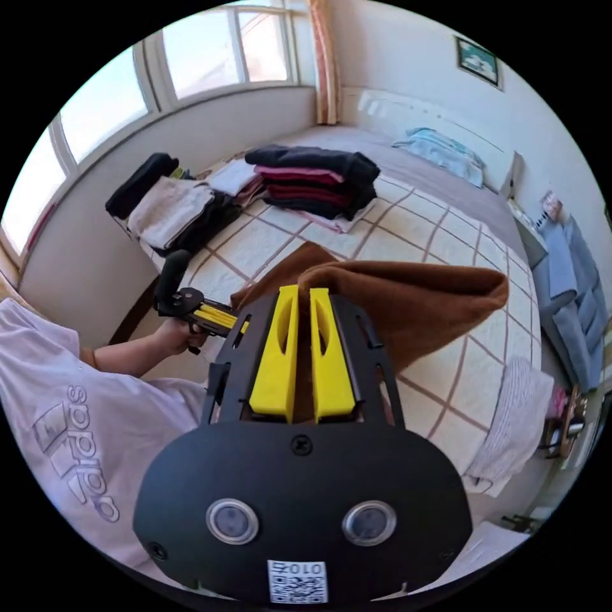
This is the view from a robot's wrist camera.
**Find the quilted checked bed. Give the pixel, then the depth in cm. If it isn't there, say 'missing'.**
<439, 236>, 44.0 cm

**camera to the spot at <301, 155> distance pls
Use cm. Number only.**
31.8

